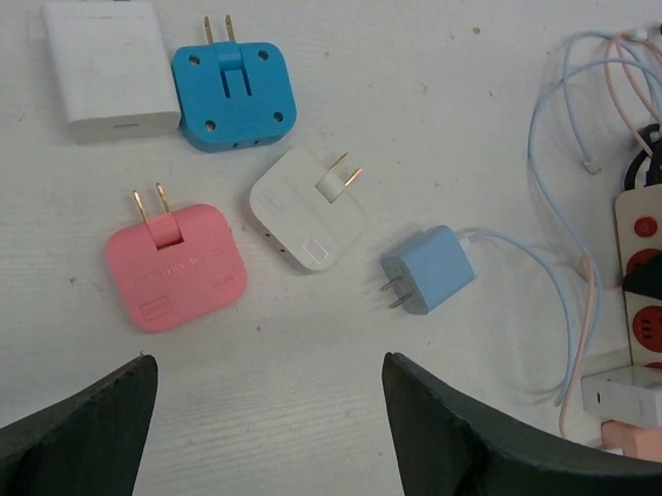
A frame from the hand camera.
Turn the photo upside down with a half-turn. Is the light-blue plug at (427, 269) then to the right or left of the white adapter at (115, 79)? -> left
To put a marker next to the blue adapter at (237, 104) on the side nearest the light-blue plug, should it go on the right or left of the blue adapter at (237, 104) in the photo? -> right
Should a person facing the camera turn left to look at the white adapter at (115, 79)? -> no
